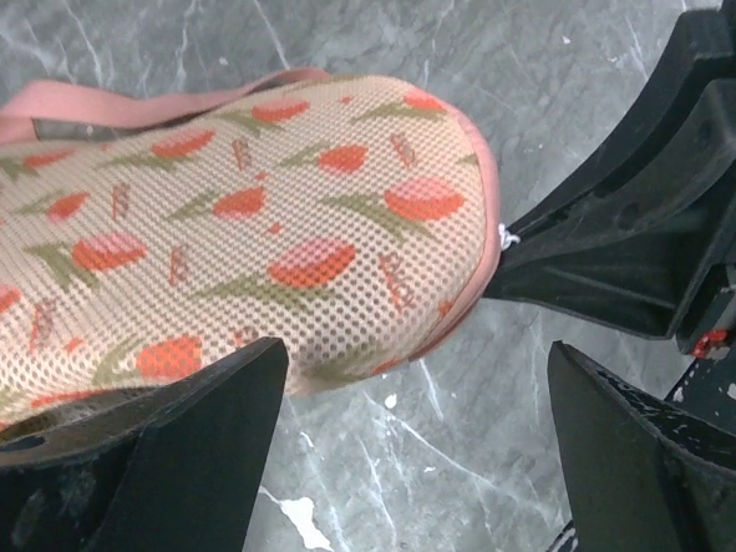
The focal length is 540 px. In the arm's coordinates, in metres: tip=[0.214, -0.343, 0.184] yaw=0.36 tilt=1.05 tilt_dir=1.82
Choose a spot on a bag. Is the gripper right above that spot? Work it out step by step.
Bag: pixel (287, 217)
Spot straight below the gripper: (405, 354)
Error right in the image ≈ -0.042 m
Error up in the image ≈ 0.050 m
Image right, in the arm's axes = (cos(yaw), sin(yaw)) = (cos(0.36), sin(0.36)) = (0.936, 0.352)
Image up, in the arm's axes = (-sin(yaw), cos(yaw)) = (-0.352, 0.936)
Move = error right · image right + error up · image up = -0.042 · (0.936, 0.352) + 0.050 · (-0.352, 0.936) = (-0.057, 0.032) m
New position = tip + move = (0.214, -0.343) + (-0.057, 0.032) = (0.157, -0.311) m
Length of the move = √((-0.057)² + 0.032²) = 0.065 m
Lined up (within 0.02 m)? 0.065 ≥ 0.02, so no
